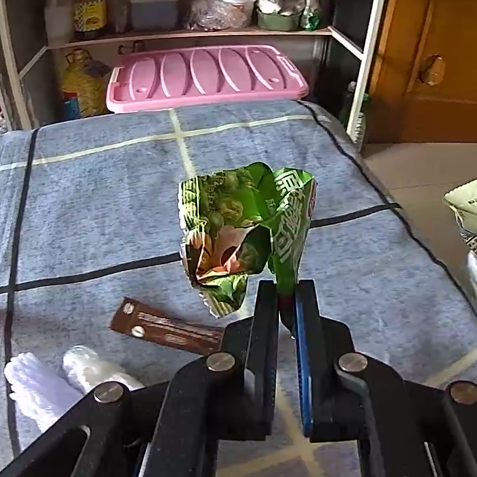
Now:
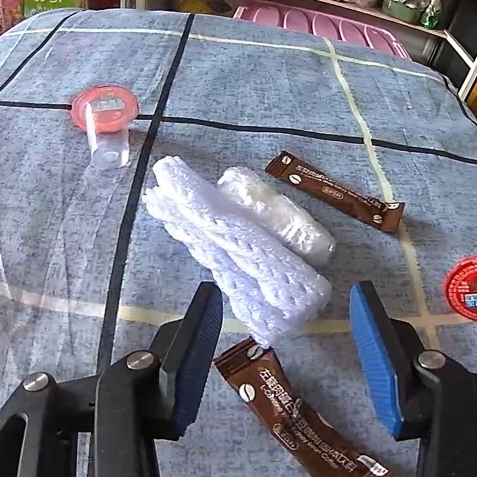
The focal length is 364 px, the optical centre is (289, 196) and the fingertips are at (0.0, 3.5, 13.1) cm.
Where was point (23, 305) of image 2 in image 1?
out of view
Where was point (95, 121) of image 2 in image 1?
out of view
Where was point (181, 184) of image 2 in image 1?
[29, 390]
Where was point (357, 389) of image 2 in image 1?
out of view
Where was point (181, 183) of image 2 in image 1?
[28, 389]
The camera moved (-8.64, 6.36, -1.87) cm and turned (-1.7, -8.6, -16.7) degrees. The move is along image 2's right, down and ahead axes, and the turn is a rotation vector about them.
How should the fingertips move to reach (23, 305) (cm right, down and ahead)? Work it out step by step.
Match in image 1: out of view, so can't triangulate
Estimated depth ~ 13.8 cm
Right of the camera ~ -13.1 cm
Down from the camera ~ 5.4 cm
Offset = (right, down, depth) - fingertips = (-13.1, 5.4, 13.8) - (0.0, 3.5, 13.1) = (-13.1, 1.9, 0.7) cm
Is that point where the fingertips would close? no
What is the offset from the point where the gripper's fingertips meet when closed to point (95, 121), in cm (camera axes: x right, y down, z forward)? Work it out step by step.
Match in image 1: out of view, so can't triangulate
Estimated depth ~ 20.2 cm
Right of the camera ~ -12.2 cm
Down from the camera ~ -4.7 cm
Offset = (right, down, depth) - fingertips = (-12.2, -4.7, 20.2) - (0.0, 3.5, 13.1) = (-12.2, -8.2, 7.1) cm
Is that point where the fingertips would close? no
